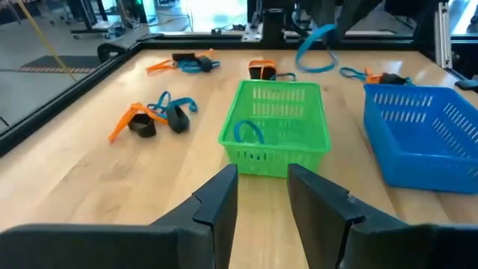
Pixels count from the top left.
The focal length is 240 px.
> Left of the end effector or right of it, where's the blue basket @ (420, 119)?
right
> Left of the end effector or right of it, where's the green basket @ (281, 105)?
right
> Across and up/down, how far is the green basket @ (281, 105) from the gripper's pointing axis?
right: 5.0 cm and down: 2.5 cm
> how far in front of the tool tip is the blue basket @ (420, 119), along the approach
23.7 cm
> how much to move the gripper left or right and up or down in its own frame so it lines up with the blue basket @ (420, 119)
right: 24.7 cm and down: 3.8 cm
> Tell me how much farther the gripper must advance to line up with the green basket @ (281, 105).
26.4 cm
